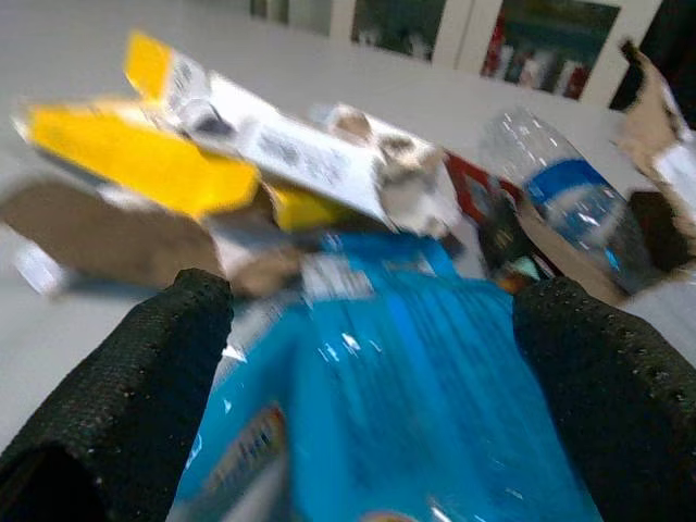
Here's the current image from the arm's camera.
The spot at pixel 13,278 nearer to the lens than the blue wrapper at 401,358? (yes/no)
no

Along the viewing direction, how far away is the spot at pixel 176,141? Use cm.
Estimated at 20.8 centimeters.

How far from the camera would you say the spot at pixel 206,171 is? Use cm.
Around 19.4 centimeters.

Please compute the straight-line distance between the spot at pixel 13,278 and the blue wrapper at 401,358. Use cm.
My estimate is 16.9 centimeters.

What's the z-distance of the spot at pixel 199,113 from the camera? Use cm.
I'd estimate 29.2 centimeters.

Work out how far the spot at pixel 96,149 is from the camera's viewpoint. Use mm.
About 227 millimeters.

